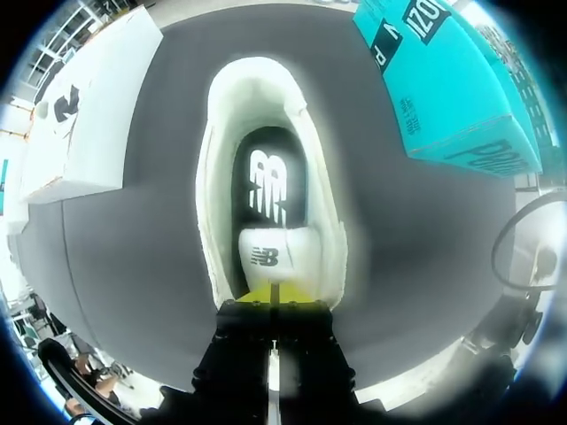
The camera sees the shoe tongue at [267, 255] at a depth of 120 mm.
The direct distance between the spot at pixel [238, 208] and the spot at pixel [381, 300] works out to 199 mm.
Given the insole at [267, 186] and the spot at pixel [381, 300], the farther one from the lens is the spot at pixel [381, 300].
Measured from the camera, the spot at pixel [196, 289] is 185 mm away.
